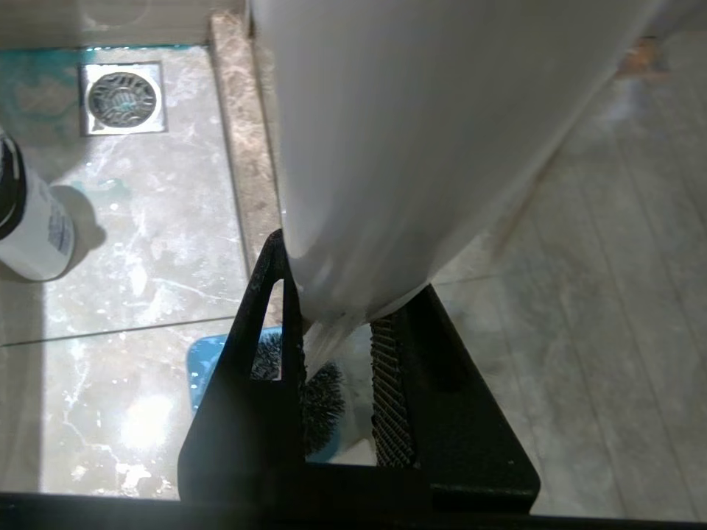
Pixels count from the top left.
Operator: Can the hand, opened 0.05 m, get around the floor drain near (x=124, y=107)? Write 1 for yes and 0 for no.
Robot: 0
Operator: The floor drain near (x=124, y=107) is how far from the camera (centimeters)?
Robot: 57.5
